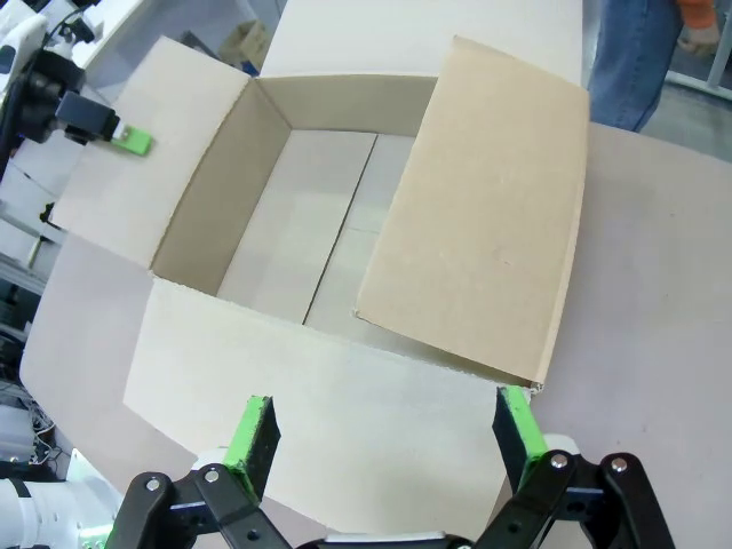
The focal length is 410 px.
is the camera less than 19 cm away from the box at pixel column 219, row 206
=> No.
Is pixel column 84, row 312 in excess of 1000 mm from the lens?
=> No.
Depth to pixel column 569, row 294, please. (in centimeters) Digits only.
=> 34
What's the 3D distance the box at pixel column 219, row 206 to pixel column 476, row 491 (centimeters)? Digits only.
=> 37
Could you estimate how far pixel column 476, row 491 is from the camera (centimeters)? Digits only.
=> 23
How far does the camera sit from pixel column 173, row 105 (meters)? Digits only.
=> 0.37
